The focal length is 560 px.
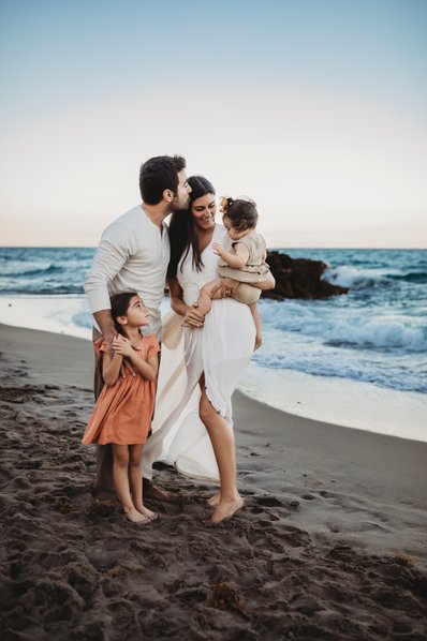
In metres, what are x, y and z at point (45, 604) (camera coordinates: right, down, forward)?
(-0.72, 1.21, 2.39)

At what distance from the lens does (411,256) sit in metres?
44.6

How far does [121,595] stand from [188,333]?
1.66 metres

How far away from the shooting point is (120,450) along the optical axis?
10.8ft

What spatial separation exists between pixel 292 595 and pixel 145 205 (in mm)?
2295

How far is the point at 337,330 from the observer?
1241cm

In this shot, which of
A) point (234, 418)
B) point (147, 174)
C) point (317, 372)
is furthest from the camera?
point (317, 372)

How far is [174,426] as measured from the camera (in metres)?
4.06

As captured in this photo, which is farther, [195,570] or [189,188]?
[189,188]

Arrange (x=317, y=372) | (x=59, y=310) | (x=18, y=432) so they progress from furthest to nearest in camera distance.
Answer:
(x=59, y=310), (x=317, y=372), (x=18, y=432)

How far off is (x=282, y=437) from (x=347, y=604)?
8.74 feet

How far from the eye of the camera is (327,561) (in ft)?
9.75

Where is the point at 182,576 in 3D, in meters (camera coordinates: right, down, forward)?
(-0.15, 1.25, 2.72)

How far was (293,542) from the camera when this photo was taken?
3.17 metres

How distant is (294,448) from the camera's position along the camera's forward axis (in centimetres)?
492

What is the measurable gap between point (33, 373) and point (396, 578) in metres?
5.43

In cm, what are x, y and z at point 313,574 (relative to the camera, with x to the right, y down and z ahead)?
(50, 127, 280)

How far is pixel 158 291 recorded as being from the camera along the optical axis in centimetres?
352

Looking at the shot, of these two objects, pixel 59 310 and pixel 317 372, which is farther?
pixel 59 310

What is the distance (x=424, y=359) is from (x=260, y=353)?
2804mm

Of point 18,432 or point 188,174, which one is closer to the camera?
point 188,174

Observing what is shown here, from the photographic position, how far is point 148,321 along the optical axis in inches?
130

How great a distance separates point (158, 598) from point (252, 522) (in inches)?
40.5
